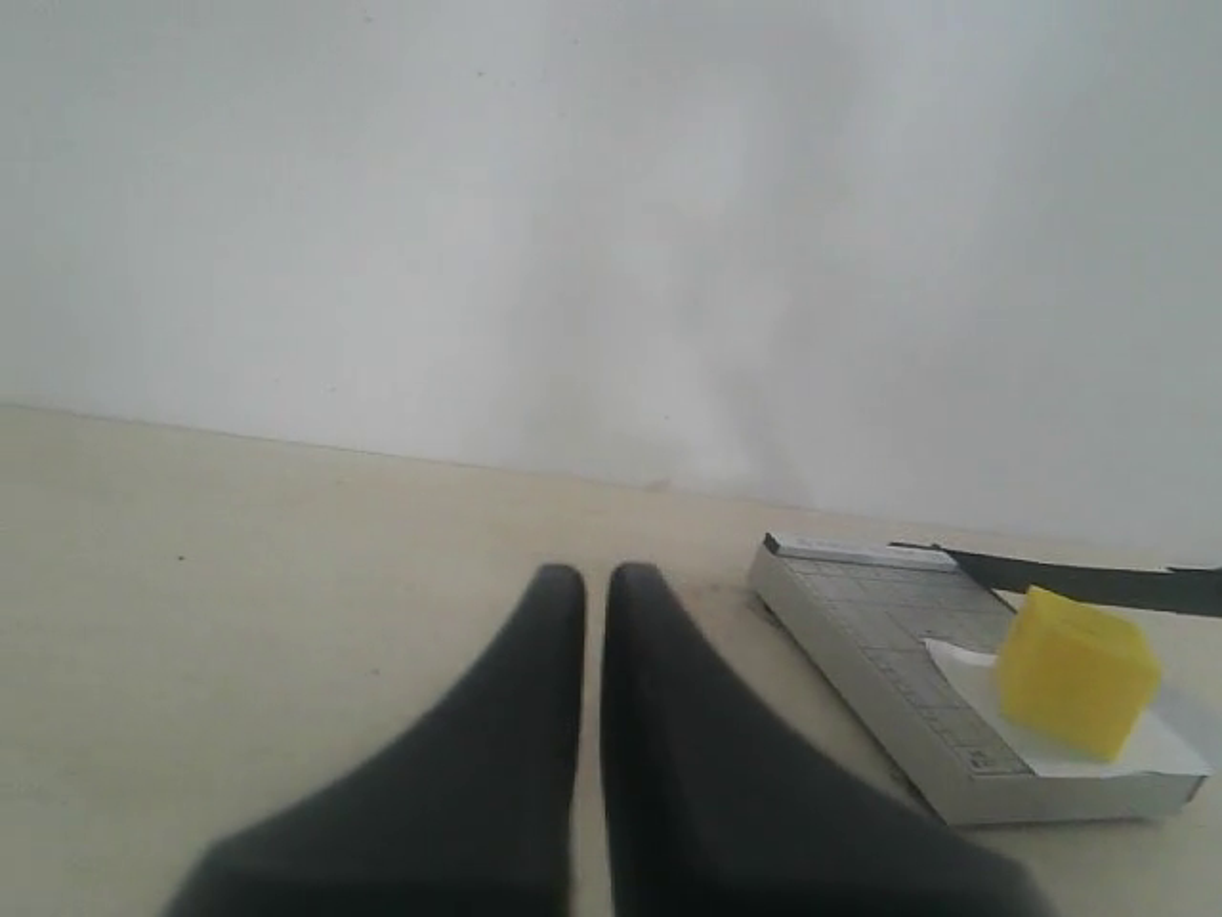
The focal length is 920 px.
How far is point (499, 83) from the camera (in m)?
0.61
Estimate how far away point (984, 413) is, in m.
0.86
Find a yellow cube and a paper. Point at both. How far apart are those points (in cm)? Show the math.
Yellow cube: pixel (1079, 673), depth ≈ 50.7 cm
Paper: pixel (1156, 749), depth ≈ 53.8 cm
Difference in the image plane ≈ 8.0 cm
Depth difference = 53.8 − 50.7 = 3.1 cm
Distance = √(difference in the image plane² + depth difference²) = √(8.0² + 3.1²) = 8.6 cm
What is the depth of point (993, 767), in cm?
47.9
